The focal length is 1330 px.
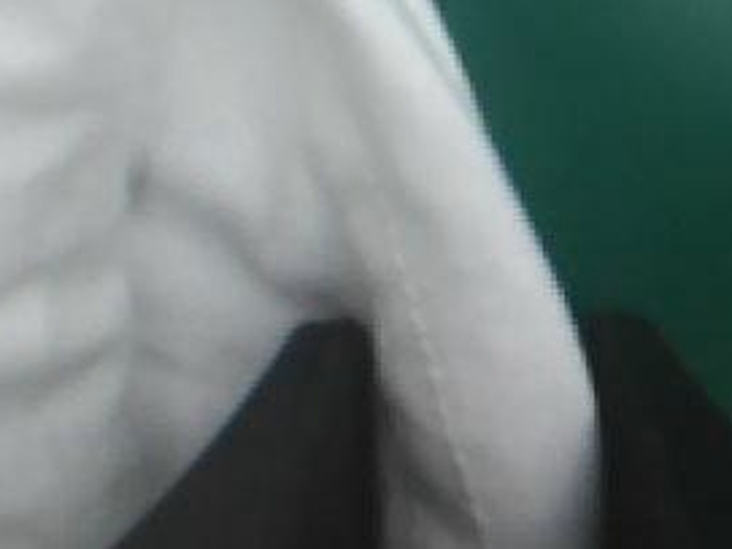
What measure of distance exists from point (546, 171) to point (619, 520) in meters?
0.027

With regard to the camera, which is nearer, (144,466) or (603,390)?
(603,390)

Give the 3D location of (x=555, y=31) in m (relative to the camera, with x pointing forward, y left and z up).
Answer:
(0.103, -0.015, 0.019)

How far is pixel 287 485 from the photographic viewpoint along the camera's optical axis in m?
0.093

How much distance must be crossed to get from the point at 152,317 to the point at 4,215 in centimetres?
1.6

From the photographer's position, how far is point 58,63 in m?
0.109

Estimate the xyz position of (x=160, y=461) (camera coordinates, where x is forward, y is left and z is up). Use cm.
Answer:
(12.7, 1.8, -1.7)

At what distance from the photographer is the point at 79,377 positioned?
0.400ft

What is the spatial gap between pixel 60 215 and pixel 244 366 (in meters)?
0.021

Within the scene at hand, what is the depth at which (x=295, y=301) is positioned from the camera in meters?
0.118

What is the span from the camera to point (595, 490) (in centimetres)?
10.9

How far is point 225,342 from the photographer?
121mm

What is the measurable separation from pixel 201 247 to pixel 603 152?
3.6cm

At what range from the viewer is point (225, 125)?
113 millimetres

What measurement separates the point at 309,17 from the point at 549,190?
0.080 feet

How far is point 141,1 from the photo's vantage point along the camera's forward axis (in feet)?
0.357

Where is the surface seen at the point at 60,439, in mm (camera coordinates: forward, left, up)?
(124, 27, -14)

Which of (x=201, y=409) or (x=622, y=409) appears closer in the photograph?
(x=622, y=409)

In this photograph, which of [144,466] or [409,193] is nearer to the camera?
[409,193]

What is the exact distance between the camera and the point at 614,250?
0.111 metres
